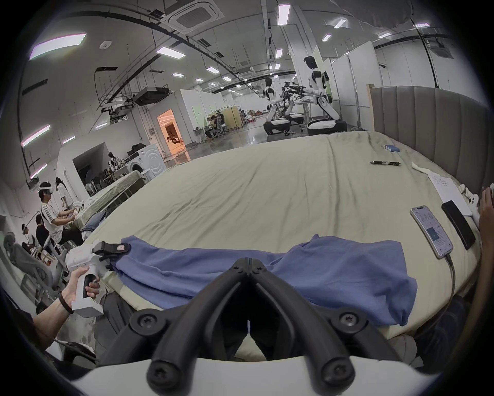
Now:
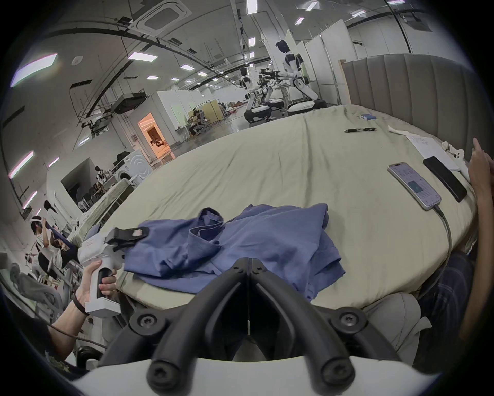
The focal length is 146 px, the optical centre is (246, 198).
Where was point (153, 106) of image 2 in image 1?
[175, 103]
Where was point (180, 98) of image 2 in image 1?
[202, 99]
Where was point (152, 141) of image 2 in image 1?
[169, 137]
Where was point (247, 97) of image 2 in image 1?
[269, 108]
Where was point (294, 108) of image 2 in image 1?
[314, 126]
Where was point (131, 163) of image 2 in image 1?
[145, 156]
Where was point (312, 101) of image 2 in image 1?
[334, 121]
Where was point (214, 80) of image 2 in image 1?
[238, 86]
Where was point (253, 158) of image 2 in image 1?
[277, 178]
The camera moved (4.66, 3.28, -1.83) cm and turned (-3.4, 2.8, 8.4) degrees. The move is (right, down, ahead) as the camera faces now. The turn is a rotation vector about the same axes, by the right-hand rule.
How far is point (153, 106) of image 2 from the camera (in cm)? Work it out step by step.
Match in image 1: (175, 103)
Lens distortion: too large to triangulate
Estimated depth ≈ 530.3 cm
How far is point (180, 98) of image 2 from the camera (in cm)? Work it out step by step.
Match in image 1: (202, 99)
Lens distortion: too large to triangulate
Estimated depth ≈ 637.1 cm
